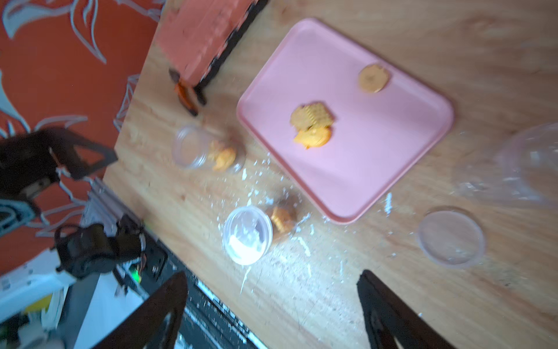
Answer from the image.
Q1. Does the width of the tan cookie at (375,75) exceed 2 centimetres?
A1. yes

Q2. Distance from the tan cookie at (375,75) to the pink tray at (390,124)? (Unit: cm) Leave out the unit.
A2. 7.4

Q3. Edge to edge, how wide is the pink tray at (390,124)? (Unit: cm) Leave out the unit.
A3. 31.5

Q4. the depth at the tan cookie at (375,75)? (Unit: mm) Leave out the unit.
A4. 301

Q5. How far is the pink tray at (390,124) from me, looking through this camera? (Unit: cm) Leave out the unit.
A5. 29.5

